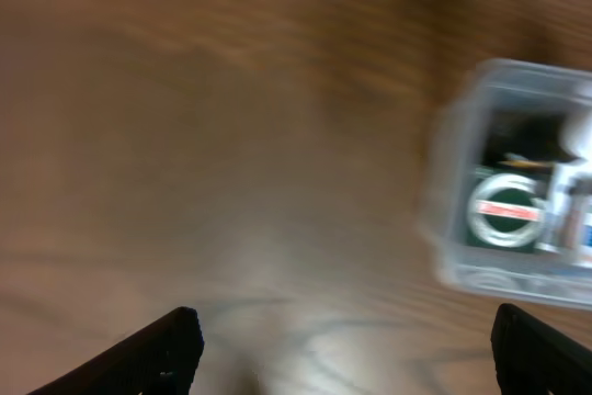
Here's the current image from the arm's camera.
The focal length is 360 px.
- Please report the left/right offset of the container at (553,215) from the gripper. In inches, please.
- Right 6.6 inches
- Does the TCP fall short of the container after 15 inches along its heading? Write 1 for yes and 0 for no.
- 0
